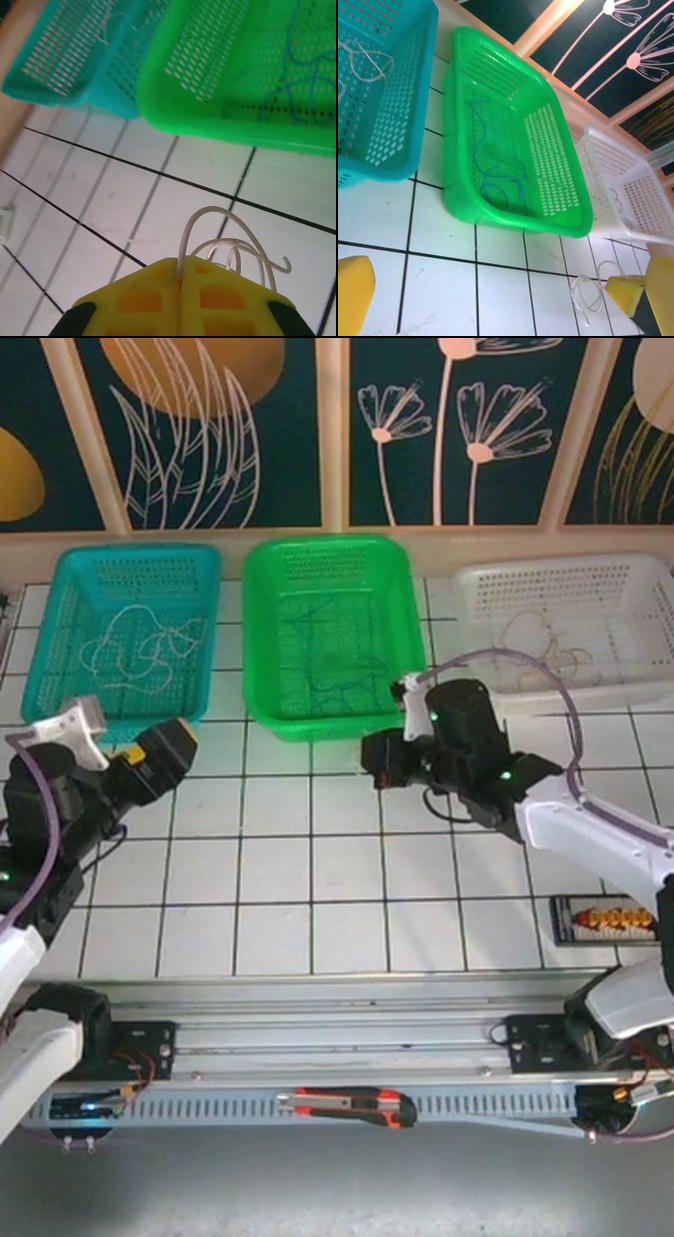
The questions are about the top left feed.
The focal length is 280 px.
Between point (71, 250) and point (170, 304), which is further from where the shot was taken?
A) point (170, 304) B) point (71, 250)
Answer: B
Next: point (118, 284) or point (128, 85), which is closer to the camera?
A) point (118, 284) B) point (128, 85)
Answer: A
Depth of point (51, 259) minus depth of point (215, 299)?
A) 12.2 in B) 3.4 in C) 6.5 in
Answer: A
Point (289, 91) and point (118, 284): distance?
A) 14.5 in B) 10.3 in
Answer: B
I want to know how far point (289, 91) is from the camera.
A) 1.1 in B) 5.0 in C) 2.3 in D) 10.7 in
Answer: D
